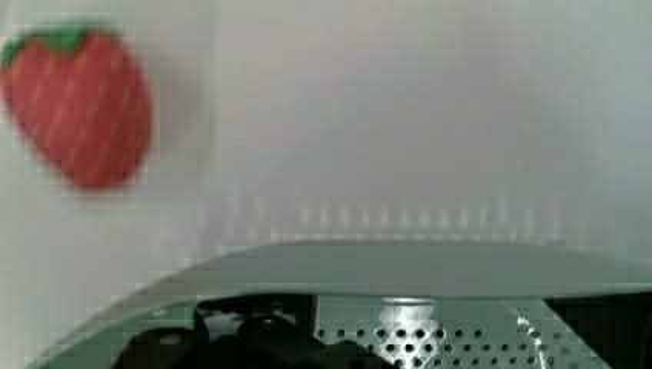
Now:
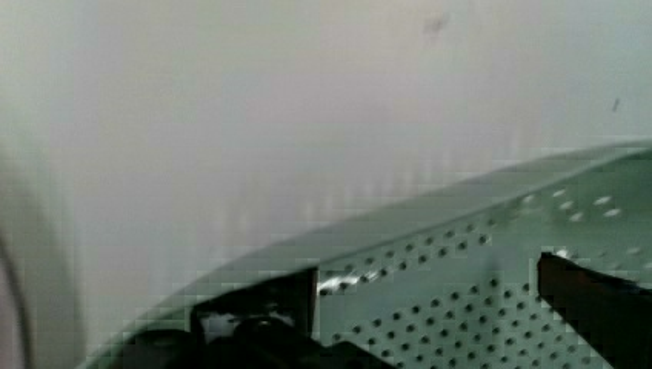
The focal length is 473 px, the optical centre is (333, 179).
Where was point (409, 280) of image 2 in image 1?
out of view
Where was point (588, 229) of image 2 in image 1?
out of view
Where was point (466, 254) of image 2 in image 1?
out of view
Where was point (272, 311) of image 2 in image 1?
on the gripper
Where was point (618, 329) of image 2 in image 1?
on the gripper
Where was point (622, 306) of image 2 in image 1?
on the gripper
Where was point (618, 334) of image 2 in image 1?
on the gripper
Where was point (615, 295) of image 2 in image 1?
on the gripper
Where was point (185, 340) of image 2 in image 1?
on the gripper
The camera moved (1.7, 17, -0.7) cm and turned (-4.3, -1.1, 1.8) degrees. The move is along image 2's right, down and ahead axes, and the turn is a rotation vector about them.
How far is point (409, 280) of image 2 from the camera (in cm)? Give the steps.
Same point in image 1: out of view, so can't triangulate
Depth by eye ≈ 18.8 cm
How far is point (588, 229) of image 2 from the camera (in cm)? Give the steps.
Same point in image 1: out of view, so can't triangulate
Depth by eye ≈ 19.0 cm
